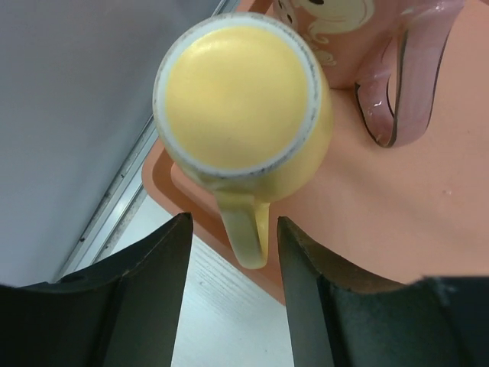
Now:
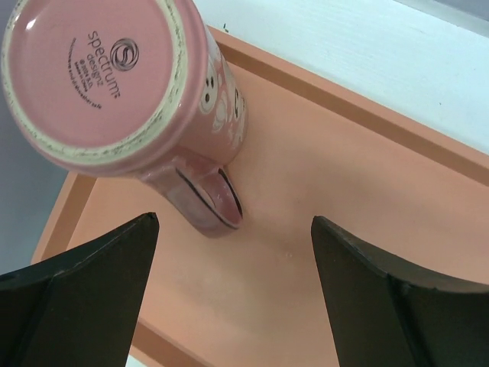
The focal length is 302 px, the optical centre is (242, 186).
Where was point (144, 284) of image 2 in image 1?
on the gripper
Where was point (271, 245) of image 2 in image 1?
[415, 183]
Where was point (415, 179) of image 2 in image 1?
out of view
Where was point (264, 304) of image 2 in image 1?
[397, 248]
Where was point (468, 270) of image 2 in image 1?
out of view
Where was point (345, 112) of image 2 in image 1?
out of view
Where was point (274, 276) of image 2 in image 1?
[413, 218]
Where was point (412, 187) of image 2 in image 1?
out of view
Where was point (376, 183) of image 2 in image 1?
out of view
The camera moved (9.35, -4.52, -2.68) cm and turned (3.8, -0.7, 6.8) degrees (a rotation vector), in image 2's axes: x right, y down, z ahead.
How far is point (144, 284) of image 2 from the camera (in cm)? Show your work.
In image 1: it moves with the camera, so can't triangulate
Depth ≈ 13.2 cm
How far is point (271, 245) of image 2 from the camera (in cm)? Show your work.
In image 1: (415, 183)
Lens distortion: small
Without the rotation = (415, 183) rotated by (-3.8, 0.7, -6.8) degrees = (419, 182)
Shift in x = 419 - 271 = 148 px
Pixels from centre = 419 - 242 = 177 px
Depth = (focal length * move right - pixels from centre * move ahead) / shift = (302 * 9.35 - 177 * (-2.68)) / 148 = (2823.7 - (-474.36)) / 148 = 3298.06 / 148 = 22.3 cm
